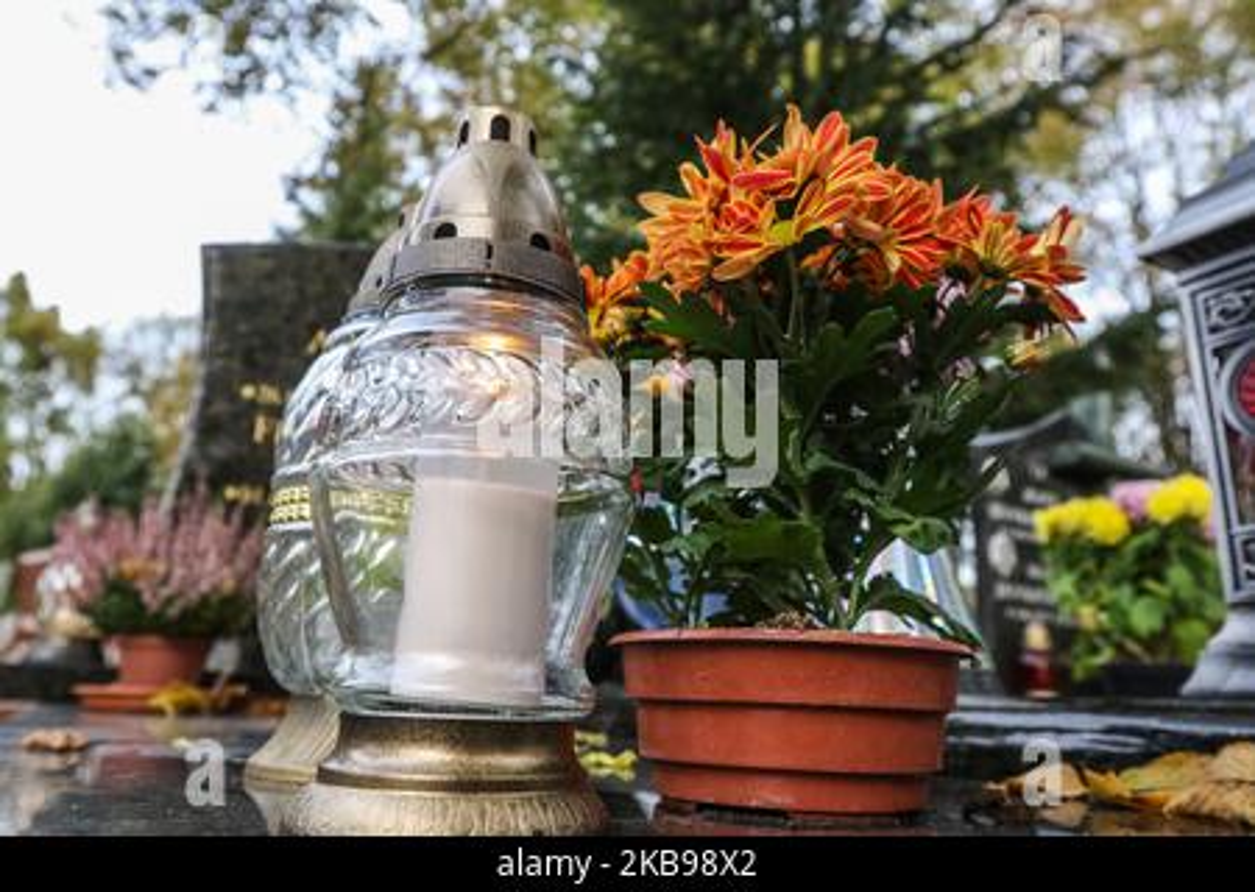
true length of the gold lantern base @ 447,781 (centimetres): 11
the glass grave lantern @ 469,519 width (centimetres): 13
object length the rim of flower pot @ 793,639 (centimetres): 15
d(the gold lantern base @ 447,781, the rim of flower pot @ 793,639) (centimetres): 16
